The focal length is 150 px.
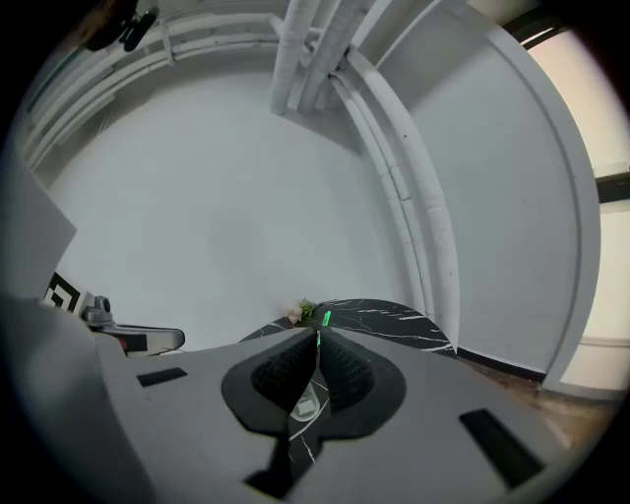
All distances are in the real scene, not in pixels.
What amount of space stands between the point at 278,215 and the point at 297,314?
54.9 cm

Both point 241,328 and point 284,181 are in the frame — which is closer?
point 241,328

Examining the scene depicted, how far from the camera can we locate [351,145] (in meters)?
1.048

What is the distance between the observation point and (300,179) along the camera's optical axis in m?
0.886

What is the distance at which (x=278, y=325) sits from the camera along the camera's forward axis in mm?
709

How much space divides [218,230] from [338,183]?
2.668 feet

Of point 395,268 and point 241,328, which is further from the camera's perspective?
point 395,268

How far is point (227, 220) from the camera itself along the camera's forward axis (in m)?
0.733

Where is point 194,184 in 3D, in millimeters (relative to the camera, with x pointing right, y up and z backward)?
(-709, 398, -671)

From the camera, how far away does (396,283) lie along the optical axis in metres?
1.086

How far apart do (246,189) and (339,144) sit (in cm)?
79.2

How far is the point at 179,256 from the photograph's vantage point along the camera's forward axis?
634 mm

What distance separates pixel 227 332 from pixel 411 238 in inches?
42.92

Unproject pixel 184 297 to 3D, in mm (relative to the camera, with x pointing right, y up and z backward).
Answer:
(-714, -238, -628)

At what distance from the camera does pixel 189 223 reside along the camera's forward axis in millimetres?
660

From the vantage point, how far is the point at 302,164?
89.8cm

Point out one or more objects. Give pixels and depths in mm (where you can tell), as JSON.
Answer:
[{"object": "star stick", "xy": [326, 317]}, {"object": "table", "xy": [395, 320], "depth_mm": 446}]

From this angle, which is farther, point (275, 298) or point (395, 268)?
point (395, 268)
